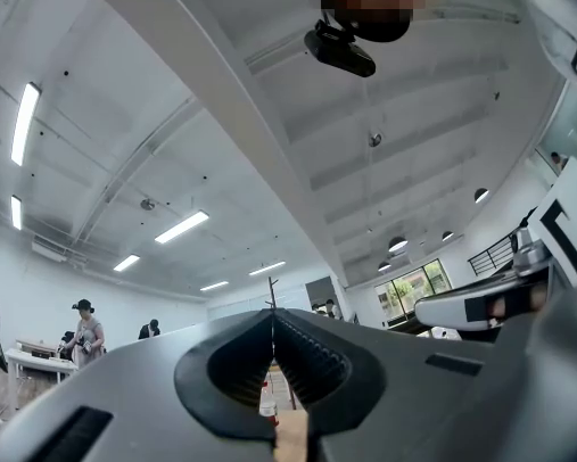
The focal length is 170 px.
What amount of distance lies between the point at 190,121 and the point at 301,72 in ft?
5.005

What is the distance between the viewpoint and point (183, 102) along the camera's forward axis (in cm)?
149.4

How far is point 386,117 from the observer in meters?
2.511

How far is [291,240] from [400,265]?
508.2cm

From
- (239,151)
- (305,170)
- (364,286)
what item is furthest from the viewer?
(364,286)

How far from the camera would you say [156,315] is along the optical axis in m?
4.571

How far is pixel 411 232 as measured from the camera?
263.89 inches

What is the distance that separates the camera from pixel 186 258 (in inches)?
193.65

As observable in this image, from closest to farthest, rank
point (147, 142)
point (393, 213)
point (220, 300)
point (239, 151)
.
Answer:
point (147, 142)
point (239, 151)
point (393, 213)
point (220, 300)

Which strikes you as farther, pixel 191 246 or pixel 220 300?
pixel 220 300

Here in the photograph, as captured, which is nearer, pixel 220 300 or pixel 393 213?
pixel 393 213

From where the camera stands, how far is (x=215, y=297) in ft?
21.213

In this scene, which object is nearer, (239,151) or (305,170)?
(239,151)

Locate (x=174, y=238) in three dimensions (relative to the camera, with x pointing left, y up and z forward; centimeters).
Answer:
(294.9, -20.5, 392.2)

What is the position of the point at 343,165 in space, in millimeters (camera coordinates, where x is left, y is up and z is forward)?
(-1150, 1354, 3396)

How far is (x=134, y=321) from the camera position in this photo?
3819 mm

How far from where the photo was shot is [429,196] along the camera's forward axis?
16.320ft

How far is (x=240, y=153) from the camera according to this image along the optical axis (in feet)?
8.205

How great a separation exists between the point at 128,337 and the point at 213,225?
4.502 m

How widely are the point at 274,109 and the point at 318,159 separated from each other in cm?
134.7

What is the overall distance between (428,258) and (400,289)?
179.8 cm

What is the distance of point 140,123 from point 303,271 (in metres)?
5.732

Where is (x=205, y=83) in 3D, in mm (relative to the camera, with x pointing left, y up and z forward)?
(376, 697, 599)
